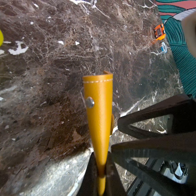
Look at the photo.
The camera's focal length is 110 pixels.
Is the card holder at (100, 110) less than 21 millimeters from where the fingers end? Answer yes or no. No
